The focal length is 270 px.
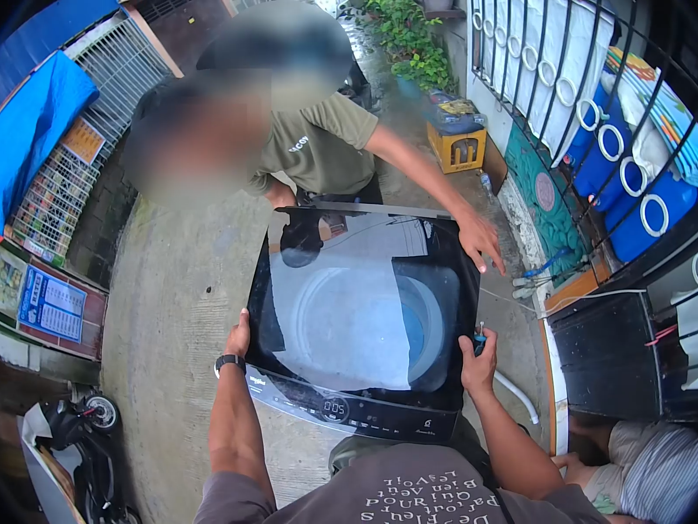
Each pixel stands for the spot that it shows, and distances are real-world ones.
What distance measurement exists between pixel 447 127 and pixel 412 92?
753 mm

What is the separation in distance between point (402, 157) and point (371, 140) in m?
0.07

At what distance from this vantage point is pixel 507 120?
124.7cm

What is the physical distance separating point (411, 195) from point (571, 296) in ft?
3.74

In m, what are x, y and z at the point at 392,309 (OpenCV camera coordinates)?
(0.088, 0.097, 0.541)

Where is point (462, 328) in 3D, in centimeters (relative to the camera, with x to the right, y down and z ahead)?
(22.7, 13.2, 49.4)

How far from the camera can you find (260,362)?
1.945ft

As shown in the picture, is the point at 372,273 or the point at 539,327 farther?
the point at 539,327

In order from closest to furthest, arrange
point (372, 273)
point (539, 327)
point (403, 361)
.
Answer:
point (403, 361), point (372, 273), point (539, 327)

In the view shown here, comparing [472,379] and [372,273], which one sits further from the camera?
[372,273]

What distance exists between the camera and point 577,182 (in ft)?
1.87

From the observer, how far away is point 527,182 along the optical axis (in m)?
1.23

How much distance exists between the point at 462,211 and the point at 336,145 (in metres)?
0.34

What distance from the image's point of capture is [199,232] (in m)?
2.10

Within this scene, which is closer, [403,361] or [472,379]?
[472,379]

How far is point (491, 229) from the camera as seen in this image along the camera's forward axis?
0.51m

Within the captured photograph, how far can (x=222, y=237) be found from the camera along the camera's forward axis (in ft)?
6.55

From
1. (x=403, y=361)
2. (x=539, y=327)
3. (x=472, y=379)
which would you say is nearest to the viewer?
(x=472, y=379)

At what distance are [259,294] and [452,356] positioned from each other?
0.46 meters

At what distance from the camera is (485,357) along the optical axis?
0.44m

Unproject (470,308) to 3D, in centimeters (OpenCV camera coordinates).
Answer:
(24.6, 9.5, 50.5)

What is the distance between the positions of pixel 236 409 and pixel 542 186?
60.16 inches

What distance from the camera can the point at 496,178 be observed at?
1427 mm
